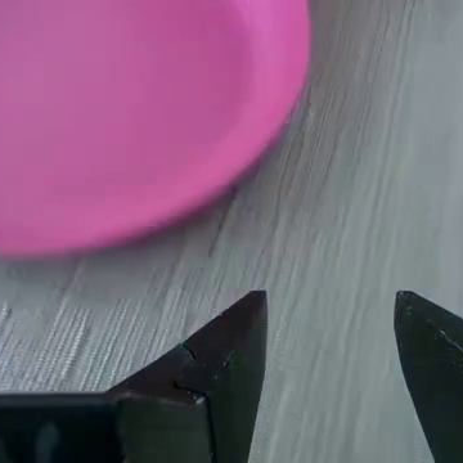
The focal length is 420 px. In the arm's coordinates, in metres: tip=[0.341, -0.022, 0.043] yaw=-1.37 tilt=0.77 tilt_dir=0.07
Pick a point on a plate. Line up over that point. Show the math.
Plate: at (72, 116)
Spot straight below the gripper: (306, 339)
Offset right in the image ≈ -0.097 m
Offset up in the image ≈ 0.085 m
Image right, in the arm's axes = (cos(yaw), sin(yaw)) = (cos(-1.37), sin(-1.37)) = (0.199, -0.980)
Image up, in the arm's axes = (-sin(yaw), cos(yaw)) = (0.980, 0.199)
Move = offset right × image right + offset up × image up = -0.097 × (0.199, -0.980) + 0.085 × (0.980, 0.199) = (0.064, 0.112) m
New position = tip + move = (0.341, -0.022) + (0.064, 0.112) = (0.405, 0.090) m
Length of the move = √(0.064² + 0.112²) = 0.129 m
Lined up before the move (within 0.02 m)? 0.129 ≥ 0.02, so no
